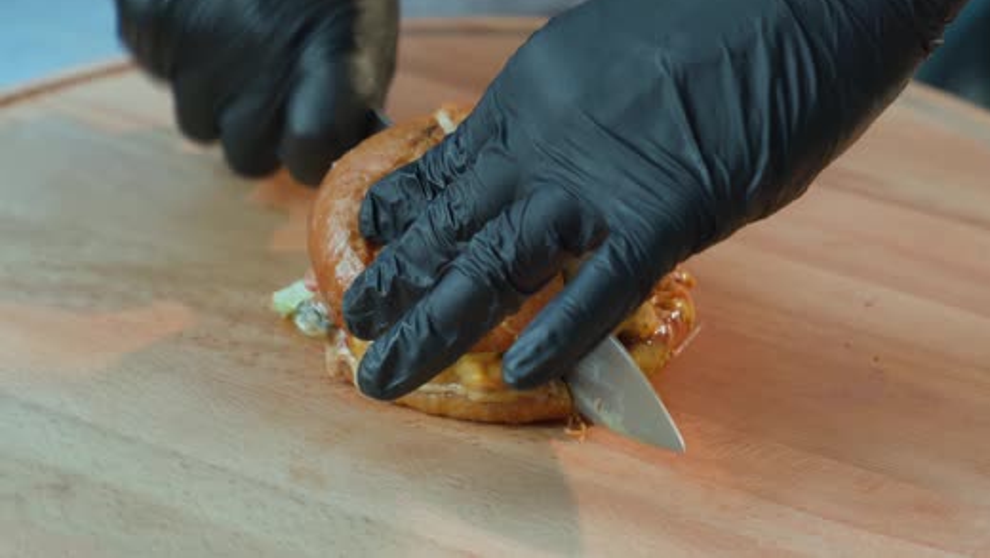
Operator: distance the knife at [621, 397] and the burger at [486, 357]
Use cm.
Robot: 5 centimetres
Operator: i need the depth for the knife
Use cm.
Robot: 50 centimetres
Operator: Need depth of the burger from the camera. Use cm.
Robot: 52 centimetres
